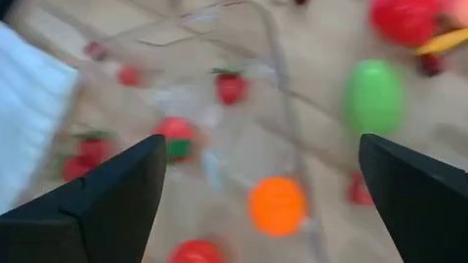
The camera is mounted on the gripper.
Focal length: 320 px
If the photo is rotated 90 degrees clockwise, which ends up farther right: the orange ball at (276, 197) or the green fruit at (374, 100)? -> the green fruit
Which way could the orange ball at (276, 197) slide in the image and risk hitting the green fruit at (374, 100), left or right? -> right
For someone opposite the camera, to bring the green fruit at (374, 100) closer to the orange ball at (276, 197), should I say move it to your left or right? -> right
